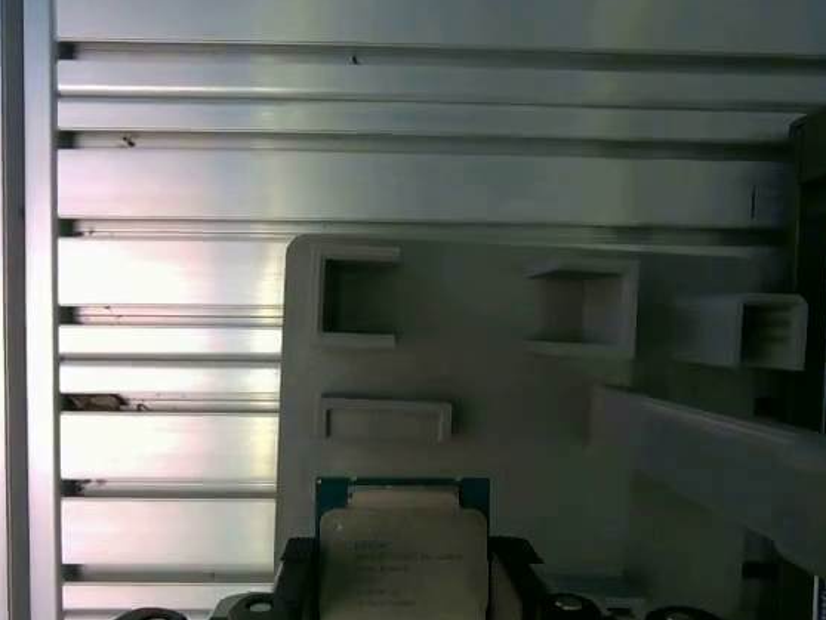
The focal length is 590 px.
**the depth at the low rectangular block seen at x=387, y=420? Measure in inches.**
Its depth is about 9.9 in.

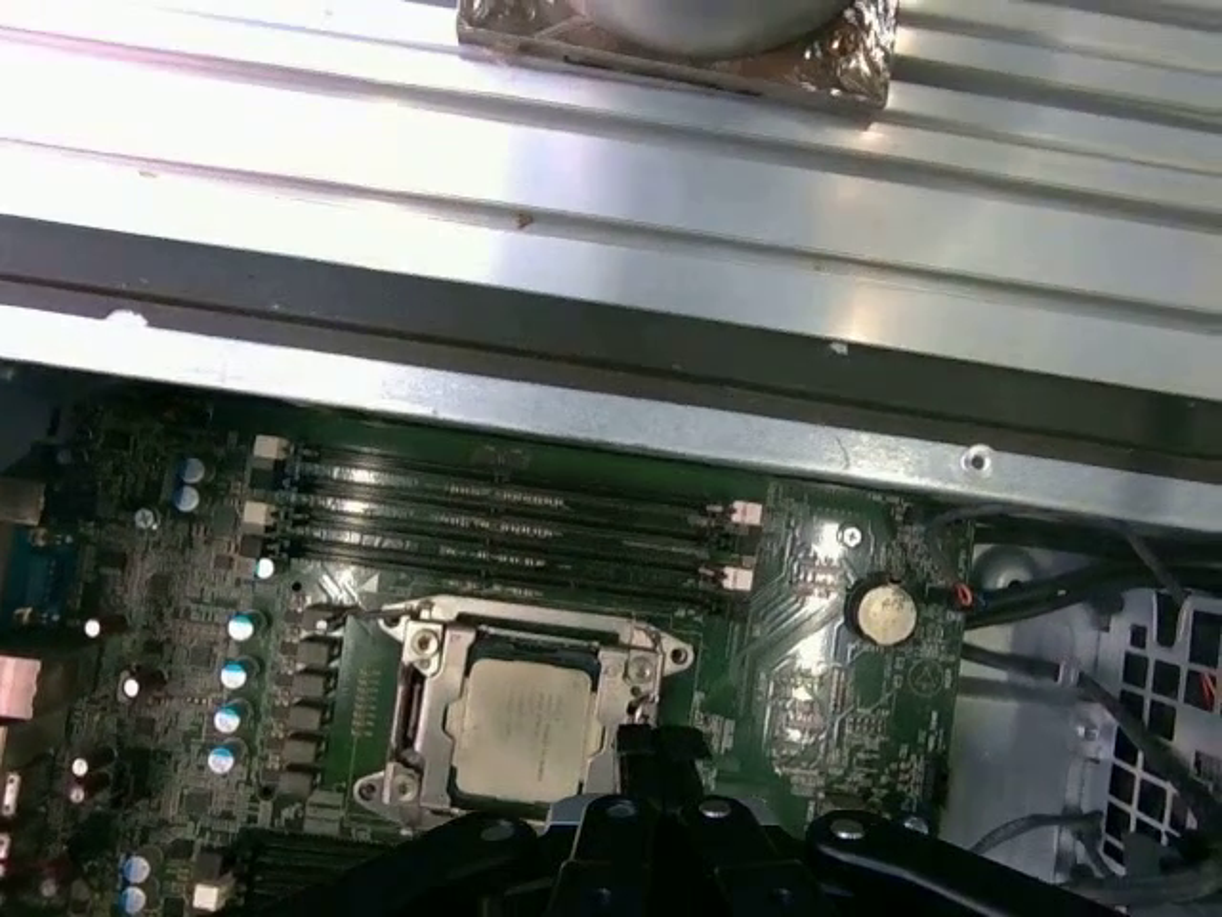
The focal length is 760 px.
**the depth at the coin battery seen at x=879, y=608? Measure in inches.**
Its depth is about 10.0 in.

